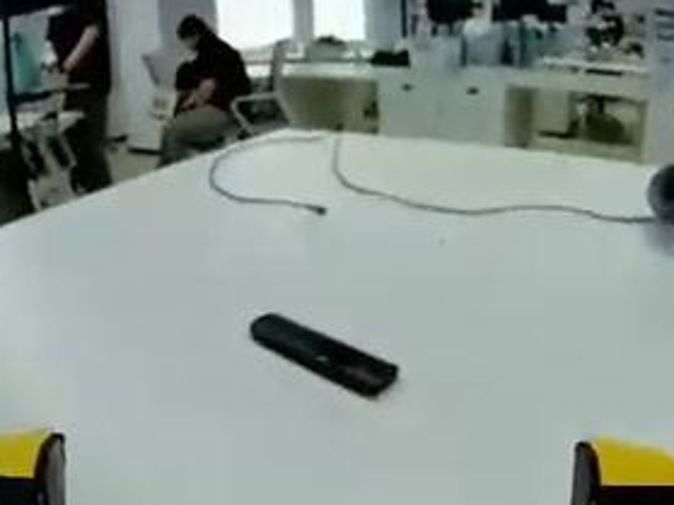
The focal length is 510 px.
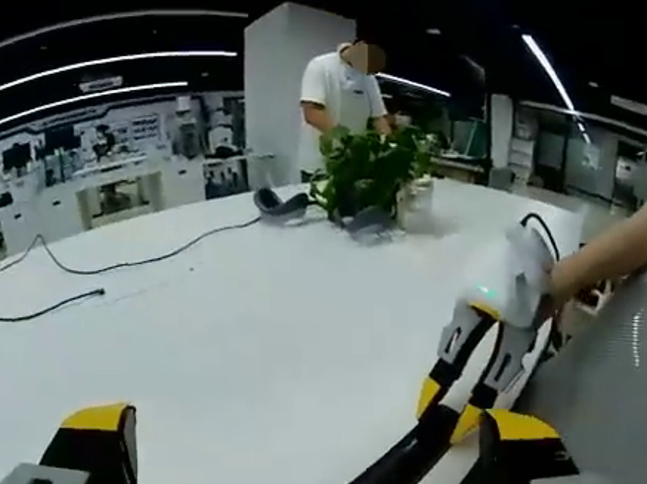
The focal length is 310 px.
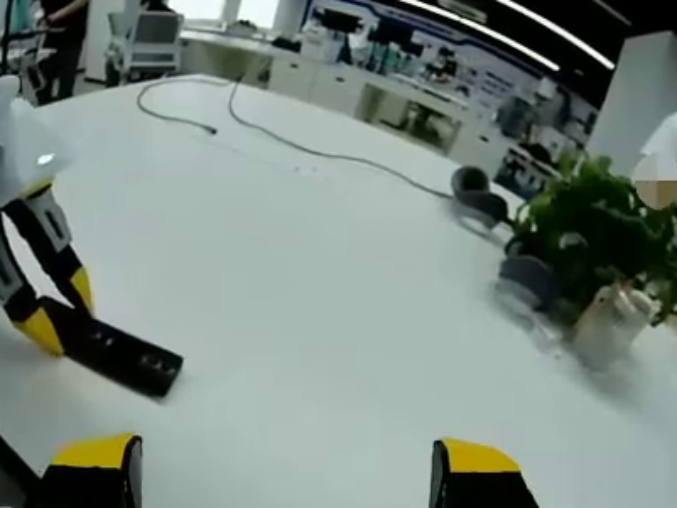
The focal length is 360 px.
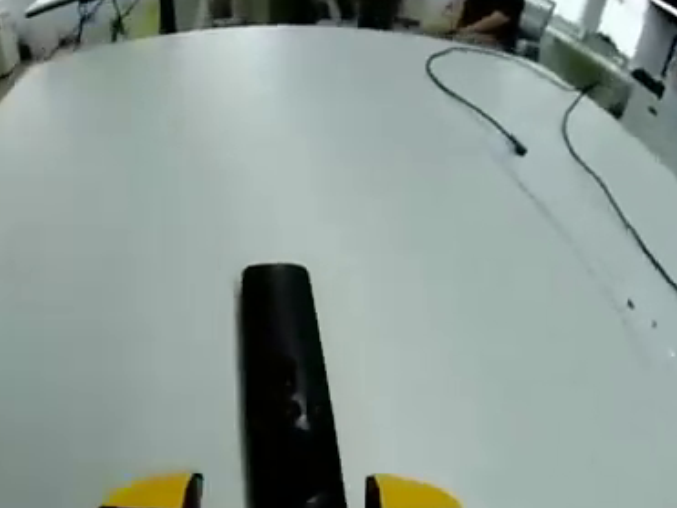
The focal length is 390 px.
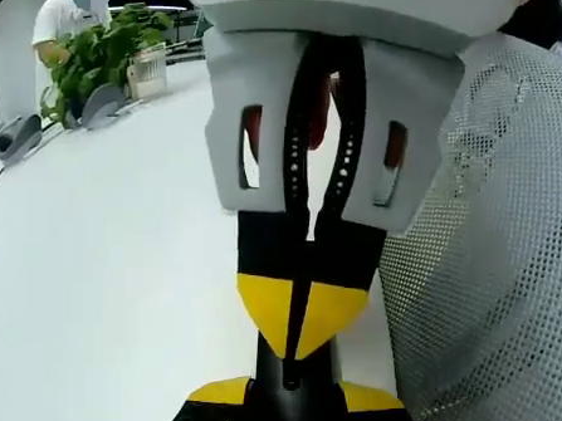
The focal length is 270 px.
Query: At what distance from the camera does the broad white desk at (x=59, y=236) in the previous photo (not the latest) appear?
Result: 0.22 m
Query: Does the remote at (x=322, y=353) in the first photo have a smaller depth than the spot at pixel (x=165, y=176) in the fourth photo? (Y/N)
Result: N
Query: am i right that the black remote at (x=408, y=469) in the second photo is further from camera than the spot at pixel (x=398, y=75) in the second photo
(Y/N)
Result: N
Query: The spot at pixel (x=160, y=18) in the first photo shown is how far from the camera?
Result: 3.43 m
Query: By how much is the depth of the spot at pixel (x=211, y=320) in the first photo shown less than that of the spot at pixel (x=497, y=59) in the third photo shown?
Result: 3.66 m
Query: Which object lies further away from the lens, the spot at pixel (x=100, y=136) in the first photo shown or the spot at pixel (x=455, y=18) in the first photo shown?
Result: The spot at pixel (x=455, y=18) in the first photo shown
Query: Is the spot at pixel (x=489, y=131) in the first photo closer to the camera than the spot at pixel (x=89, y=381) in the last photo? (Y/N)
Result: N
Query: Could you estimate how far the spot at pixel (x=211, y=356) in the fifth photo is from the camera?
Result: 0.13 m
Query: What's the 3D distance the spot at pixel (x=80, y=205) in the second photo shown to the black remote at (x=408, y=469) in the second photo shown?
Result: 2.78 m
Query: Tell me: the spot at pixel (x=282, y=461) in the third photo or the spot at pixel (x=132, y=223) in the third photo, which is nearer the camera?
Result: The spot at pixel (x=282, y=461) in the third photo
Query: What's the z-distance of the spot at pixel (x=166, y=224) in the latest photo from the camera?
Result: 0.21 m
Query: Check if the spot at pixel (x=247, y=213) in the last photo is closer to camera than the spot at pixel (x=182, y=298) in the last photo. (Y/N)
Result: Y
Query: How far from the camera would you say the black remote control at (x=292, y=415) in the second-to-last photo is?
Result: 0.16 m
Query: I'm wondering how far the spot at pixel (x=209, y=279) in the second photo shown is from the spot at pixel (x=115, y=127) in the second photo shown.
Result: 4.79 m
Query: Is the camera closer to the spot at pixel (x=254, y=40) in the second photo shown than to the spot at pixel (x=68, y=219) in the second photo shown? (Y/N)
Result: N
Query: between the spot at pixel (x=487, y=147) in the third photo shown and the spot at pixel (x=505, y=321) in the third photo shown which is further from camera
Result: The spot at pixel (x=487, y=147) in the third photo shown
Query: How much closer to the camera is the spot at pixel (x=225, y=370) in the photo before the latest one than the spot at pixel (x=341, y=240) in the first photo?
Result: 0.51 m
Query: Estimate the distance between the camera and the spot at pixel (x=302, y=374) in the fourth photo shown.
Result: 0.17 m
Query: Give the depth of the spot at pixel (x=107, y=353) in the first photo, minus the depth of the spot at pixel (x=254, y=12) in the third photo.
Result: -3.92 m
